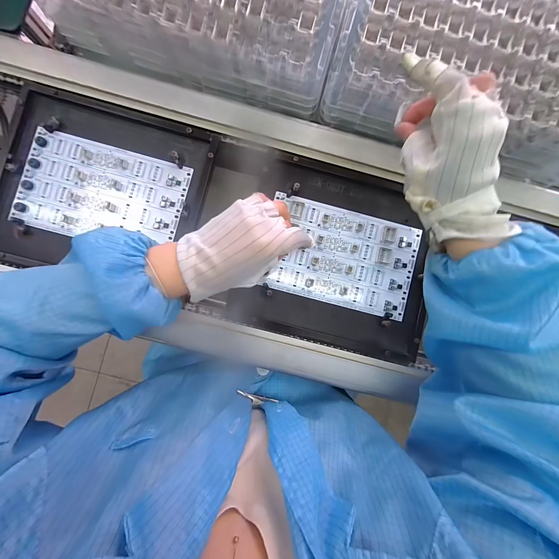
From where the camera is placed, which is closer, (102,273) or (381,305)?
(102,273)

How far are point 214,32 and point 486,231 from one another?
1.178 feet

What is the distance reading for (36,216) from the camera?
335mm

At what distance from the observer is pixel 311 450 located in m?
0.232

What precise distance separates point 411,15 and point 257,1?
0.177m

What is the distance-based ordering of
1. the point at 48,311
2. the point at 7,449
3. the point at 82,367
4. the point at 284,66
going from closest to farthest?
the point at 7,449 → the point at 48,311 → the point at 284,66 → the point at 82,367

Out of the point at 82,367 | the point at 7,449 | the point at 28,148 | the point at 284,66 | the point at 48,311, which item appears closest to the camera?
the point at 7,449

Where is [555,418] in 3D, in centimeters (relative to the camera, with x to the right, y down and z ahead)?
(22.1, 11.1, 20.3)

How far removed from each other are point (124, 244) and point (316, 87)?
28.3 centimetres

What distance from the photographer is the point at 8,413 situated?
0.603 ft

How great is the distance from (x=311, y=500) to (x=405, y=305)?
0.827 ft

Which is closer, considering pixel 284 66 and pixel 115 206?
pixel 284 66

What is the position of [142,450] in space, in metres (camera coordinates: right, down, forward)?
(-0.113, 0.141, 0.209)

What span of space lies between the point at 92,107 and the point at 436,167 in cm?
43.2

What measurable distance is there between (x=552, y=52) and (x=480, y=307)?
0.321 meters

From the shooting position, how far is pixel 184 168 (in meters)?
0.344

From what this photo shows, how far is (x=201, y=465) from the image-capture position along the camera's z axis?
0.663 ft

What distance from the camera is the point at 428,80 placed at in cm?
20.9

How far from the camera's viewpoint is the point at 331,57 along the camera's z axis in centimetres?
29.0

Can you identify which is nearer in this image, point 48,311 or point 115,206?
point 48,311

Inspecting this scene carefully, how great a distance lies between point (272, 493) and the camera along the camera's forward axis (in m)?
0.216

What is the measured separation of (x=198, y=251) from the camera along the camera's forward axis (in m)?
0.237

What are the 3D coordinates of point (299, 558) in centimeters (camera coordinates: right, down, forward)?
(1.3, 18.3, 16.6)
